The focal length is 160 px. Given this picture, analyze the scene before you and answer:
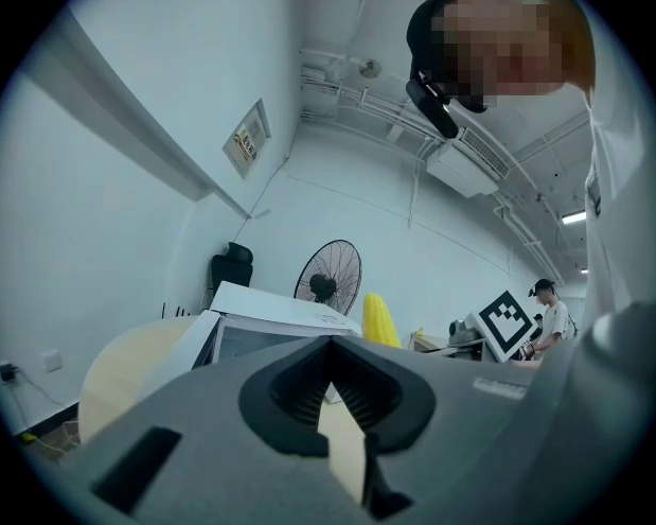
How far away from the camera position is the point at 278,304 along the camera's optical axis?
45.7cm

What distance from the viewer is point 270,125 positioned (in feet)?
3.786

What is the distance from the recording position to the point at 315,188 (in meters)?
1.762

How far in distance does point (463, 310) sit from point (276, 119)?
3.313 m

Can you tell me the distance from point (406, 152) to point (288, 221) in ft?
5.974

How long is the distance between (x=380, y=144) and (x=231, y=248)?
7.475 ft

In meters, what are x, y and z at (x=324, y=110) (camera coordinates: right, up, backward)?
(-0.034, 1.913, -1.557)

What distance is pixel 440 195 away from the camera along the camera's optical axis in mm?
1942

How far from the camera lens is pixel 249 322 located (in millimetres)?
294

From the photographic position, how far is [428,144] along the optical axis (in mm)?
1609

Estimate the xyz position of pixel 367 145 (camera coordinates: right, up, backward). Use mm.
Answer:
(534, 1572, -1840)

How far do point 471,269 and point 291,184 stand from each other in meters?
2.777

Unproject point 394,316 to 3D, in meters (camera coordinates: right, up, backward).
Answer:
(0.798, -0.649, -1.788)

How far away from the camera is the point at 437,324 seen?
6.067ft

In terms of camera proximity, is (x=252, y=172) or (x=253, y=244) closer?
(x=252, y=172)

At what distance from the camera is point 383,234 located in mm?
1818

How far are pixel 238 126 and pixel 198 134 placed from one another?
421 mm

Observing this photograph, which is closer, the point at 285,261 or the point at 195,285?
the point at 195,285

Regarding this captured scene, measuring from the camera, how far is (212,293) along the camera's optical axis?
1252mm

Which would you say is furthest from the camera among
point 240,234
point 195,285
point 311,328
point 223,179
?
point 240,234

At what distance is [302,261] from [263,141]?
1.273m

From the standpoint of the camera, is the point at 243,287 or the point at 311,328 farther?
the point at 243,287

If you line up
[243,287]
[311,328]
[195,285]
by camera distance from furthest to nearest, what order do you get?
[195,285], [243,287], [311,328]
